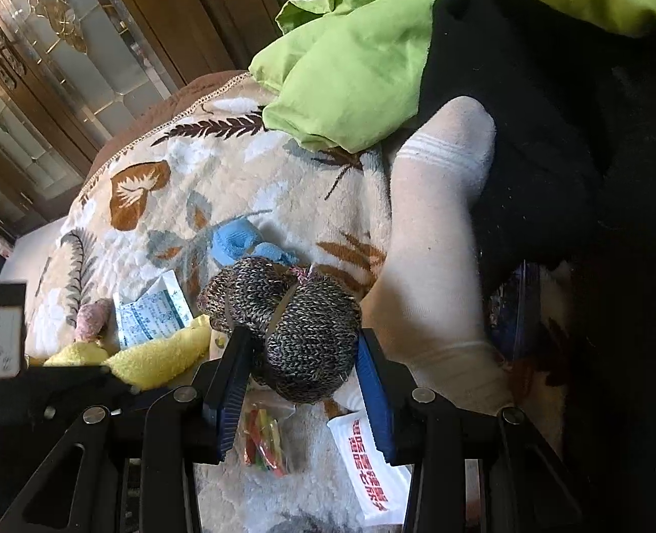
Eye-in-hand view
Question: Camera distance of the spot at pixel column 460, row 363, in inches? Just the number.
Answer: 5

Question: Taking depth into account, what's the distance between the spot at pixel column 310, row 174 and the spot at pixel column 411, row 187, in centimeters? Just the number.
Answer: 15

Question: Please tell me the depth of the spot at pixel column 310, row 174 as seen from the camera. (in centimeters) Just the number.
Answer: 29

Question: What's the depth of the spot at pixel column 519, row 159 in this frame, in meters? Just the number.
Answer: 0.15

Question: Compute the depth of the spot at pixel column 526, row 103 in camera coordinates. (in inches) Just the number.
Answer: 5

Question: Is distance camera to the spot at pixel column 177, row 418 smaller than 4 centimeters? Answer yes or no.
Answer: no

